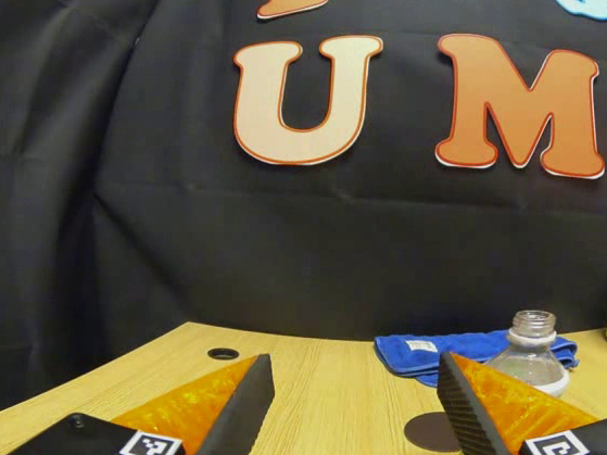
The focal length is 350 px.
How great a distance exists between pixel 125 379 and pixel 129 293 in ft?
1.214

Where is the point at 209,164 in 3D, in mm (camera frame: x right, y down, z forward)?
(-199, -145, 693)

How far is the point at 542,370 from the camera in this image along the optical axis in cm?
15.2

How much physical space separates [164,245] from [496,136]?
0.726m

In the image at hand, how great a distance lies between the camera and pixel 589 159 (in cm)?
50.4

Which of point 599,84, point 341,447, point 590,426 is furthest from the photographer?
point 599,84

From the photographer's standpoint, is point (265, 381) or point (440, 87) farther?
point (440, 87)

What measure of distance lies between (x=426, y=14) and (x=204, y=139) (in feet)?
1.875

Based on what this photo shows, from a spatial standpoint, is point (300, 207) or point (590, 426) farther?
point (300, 207)

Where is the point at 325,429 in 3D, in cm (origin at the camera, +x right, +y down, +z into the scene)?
(1.6, 27.7, 35.4)

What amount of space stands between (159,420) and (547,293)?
0.712 metres

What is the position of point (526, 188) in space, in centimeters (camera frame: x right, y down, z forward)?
(41.5, -8.1, 55.1)

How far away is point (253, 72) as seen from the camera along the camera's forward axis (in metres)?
0.673

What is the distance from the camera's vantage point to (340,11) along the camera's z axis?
0.635 m

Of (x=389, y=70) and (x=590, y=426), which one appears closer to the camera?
(x=590, y=426)

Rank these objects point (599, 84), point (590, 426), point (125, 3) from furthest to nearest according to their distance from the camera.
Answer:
point (125, 3), point (599, 84), point (590, 426)

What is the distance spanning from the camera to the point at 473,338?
0.580 metres

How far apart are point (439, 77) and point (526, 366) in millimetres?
615

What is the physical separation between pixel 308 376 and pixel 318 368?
0.033 m

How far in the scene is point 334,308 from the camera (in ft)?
2.111

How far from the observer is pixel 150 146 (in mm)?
725

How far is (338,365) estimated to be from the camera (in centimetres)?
54.8

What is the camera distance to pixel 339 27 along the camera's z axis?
2.080ft
